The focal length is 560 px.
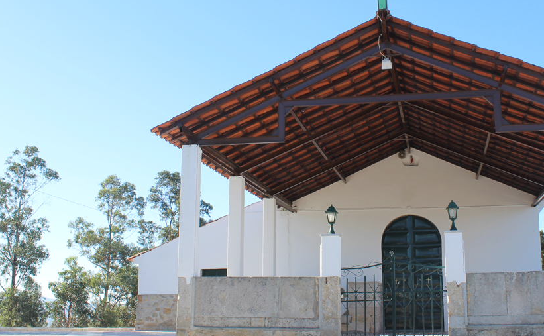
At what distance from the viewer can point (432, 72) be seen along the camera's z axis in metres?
9.88

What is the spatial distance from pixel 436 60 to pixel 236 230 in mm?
5325

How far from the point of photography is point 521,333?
318 inches

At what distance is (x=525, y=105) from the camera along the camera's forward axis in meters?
9.28

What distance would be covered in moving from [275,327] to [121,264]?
1774 cm

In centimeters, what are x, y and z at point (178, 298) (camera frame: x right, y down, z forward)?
(-150, 211, 922)

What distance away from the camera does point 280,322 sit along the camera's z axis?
8766 mm

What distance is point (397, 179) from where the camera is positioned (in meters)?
14.7

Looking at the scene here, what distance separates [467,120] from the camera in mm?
11082

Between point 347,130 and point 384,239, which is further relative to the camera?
point 384,239

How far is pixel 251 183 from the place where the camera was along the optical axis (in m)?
13.0

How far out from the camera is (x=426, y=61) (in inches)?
350

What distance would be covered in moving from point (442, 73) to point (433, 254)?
5.93 m

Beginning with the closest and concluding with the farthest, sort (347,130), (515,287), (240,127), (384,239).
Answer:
(515,287) → (240,127) → (347,130) → (384,239)

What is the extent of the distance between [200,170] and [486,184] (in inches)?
318

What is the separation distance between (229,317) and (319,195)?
6712 mm

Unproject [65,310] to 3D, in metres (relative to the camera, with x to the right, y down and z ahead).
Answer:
(-8.02, 5.57, 22.68)

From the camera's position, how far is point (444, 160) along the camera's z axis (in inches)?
569

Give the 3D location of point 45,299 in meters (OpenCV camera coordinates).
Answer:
(-8.93, 5.21, 23.02)

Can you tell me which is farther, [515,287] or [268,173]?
[268,173]

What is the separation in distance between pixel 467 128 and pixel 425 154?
3100 millimetres

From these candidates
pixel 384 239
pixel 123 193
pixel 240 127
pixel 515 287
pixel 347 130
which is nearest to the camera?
pixel 515 287

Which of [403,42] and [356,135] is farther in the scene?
[356,135]
